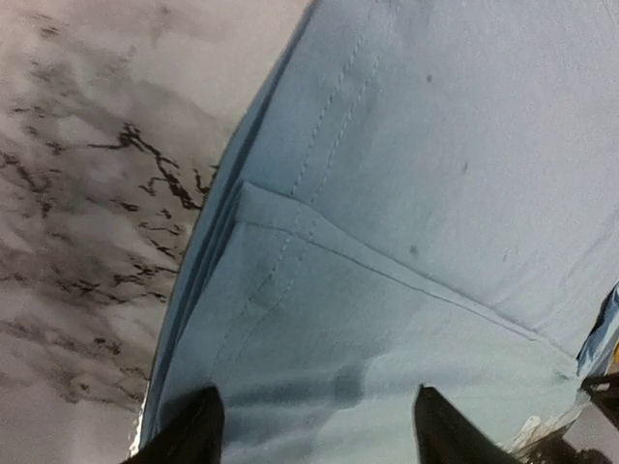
Query: Between point (431, 135) and point (304, 354), how far is it? Use meters.
Result: Around 0.083 metres, point to point.
Query: Okay, point (38, 273) versus point (424, 114): which one's closer to the camera?
Result: Point (38, 273) is closer to the camera.
Query: nearer the camera? point (340, 261) or point (259, 11)
Result: That would be point (259, 11).
